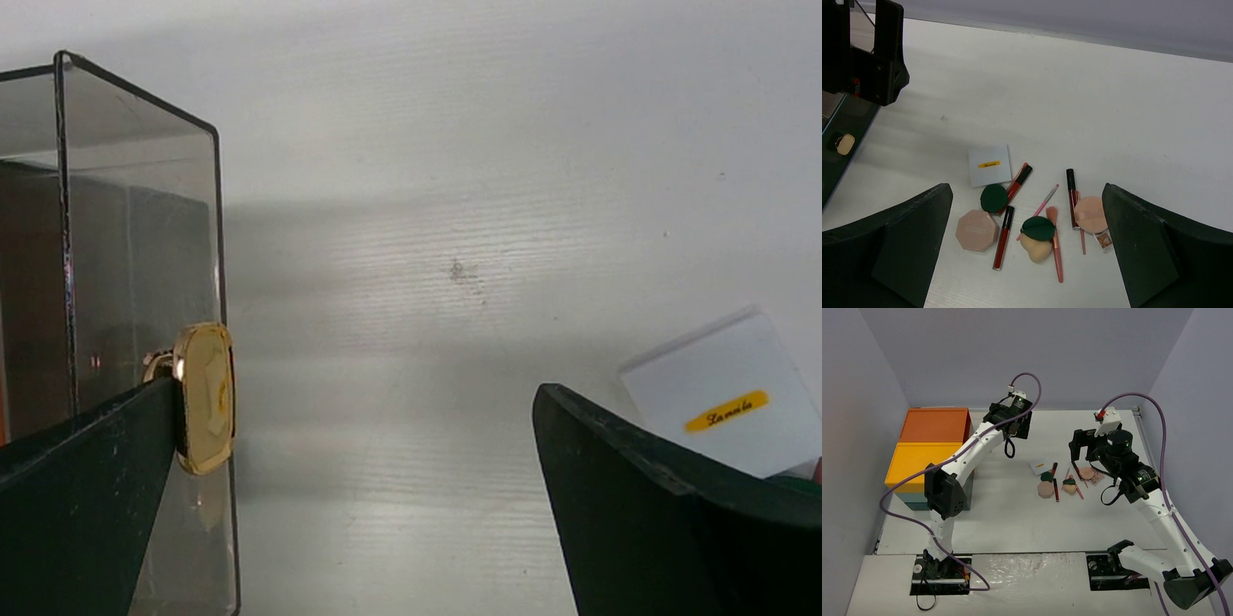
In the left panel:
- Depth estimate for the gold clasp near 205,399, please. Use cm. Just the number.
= 14.8
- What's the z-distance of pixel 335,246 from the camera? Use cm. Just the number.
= 35.0
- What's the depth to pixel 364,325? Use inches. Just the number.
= 13.7
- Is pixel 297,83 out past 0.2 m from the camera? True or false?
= true
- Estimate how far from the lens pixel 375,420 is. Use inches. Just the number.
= 13.7
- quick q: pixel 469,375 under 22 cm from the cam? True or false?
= false
